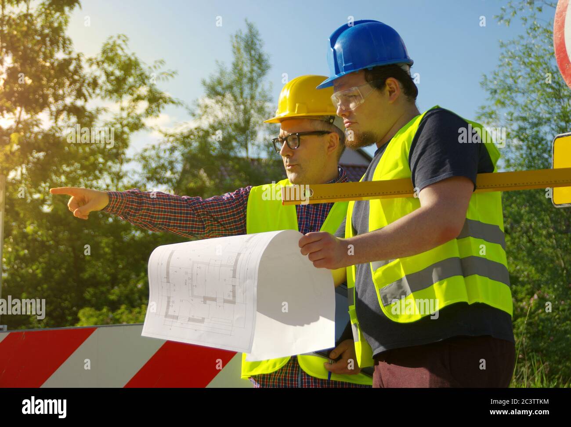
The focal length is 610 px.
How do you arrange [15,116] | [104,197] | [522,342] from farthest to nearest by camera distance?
[15,116]
[522,342]
[104,197]

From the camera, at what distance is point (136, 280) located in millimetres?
12461

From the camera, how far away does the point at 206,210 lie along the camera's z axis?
10.5 ft

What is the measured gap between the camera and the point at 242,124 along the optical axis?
1802 centimetres

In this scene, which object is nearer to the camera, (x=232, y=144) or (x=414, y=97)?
(x=414, y=97)

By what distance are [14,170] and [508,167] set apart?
8576 millimetres

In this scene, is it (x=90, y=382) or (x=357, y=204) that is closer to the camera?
(x=357, y=204)

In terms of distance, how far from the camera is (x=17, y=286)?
1138 cm

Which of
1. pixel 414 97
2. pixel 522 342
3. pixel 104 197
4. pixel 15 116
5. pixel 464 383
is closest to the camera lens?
pixel 464 383

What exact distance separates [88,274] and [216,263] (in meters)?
10.5

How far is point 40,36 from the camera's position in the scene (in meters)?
11.9

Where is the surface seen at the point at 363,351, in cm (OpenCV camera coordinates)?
(29, 51, 225)

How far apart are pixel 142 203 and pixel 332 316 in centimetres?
139

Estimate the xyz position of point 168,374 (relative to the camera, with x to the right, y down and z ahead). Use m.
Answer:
(-0.66, 0.91, 3.43)

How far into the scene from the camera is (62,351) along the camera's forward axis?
322 centimetres

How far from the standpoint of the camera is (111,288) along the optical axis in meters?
12.4

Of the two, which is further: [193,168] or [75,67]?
[193,168]

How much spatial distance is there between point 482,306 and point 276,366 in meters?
1.23

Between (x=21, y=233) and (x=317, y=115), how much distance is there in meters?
9.57

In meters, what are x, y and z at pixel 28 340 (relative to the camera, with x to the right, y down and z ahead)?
(-1.32, 0.65, 3.13)
